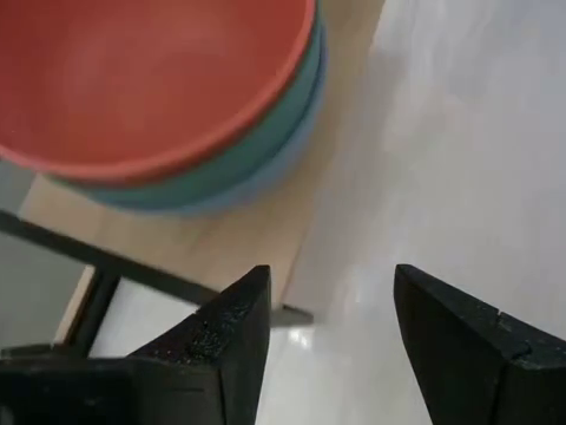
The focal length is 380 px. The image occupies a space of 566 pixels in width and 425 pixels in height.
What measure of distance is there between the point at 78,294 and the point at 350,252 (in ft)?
0.946

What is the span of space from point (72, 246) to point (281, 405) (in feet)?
0.747

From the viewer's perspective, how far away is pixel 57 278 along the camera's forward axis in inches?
18.65

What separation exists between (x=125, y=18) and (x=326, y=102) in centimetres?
12.8

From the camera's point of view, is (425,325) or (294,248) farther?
(294,248)

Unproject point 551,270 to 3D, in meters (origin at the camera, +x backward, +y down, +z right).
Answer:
(-0.334, 0.053, 0.244)

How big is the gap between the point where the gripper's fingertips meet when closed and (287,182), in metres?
0.141

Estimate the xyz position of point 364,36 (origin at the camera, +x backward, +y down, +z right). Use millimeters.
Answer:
(-264, -123, 57)

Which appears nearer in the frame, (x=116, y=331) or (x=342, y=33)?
(x=342, y=33)

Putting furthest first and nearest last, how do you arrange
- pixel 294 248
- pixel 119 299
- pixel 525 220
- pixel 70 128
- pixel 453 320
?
1. pixel 119 299
2. pixel 525 220
3. pixel 294 248
4. pixel 70 128
5. pixel 453 320

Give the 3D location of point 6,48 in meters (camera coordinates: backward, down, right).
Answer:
(-0.190, -0.079, -0.134)

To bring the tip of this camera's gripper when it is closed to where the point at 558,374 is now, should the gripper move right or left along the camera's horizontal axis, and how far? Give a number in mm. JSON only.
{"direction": "right", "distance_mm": 21}

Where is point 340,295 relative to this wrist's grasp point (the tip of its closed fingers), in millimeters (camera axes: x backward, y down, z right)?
(-258, 60, 41)

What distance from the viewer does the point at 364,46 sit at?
0.262m

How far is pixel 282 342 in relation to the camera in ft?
1.201

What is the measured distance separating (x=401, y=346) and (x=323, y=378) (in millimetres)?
77

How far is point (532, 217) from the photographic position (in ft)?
1.151

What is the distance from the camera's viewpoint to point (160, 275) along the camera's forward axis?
24.1 centimetres

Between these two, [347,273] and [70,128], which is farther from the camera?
[347,273]

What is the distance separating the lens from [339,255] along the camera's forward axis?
379mm

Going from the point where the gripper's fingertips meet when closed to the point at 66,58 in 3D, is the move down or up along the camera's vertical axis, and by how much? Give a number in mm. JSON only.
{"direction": "up", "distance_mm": 102}

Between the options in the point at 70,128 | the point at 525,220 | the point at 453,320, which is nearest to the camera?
the point at 453,320

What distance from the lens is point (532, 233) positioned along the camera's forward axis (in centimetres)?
34.7

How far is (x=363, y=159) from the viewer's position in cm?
40.3

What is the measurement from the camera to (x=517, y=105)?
385mm

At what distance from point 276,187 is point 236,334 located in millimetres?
180

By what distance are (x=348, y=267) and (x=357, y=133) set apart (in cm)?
14.6
